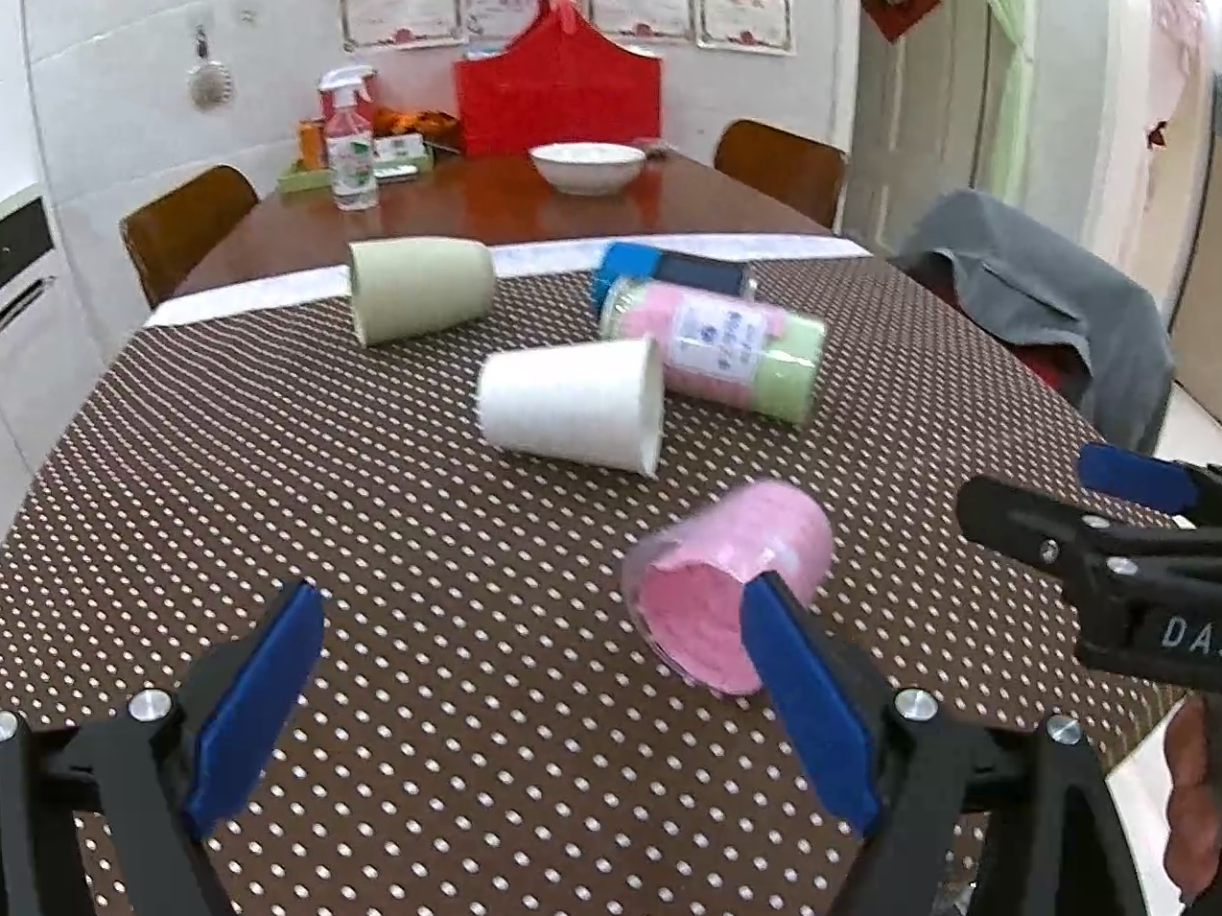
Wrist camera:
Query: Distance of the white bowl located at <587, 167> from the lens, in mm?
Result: Roughly 762 mm.
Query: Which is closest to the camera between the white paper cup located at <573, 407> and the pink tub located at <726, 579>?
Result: The pink tub.
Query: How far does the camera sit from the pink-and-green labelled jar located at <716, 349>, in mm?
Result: Roughly 329 mm.
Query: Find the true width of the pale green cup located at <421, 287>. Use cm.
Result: Roughly 7.3 cm.
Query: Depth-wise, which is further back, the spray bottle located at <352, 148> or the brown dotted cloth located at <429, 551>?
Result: The spray bottle.
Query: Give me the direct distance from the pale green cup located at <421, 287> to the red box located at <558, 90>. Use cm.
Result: Roughly 84.2 cm.
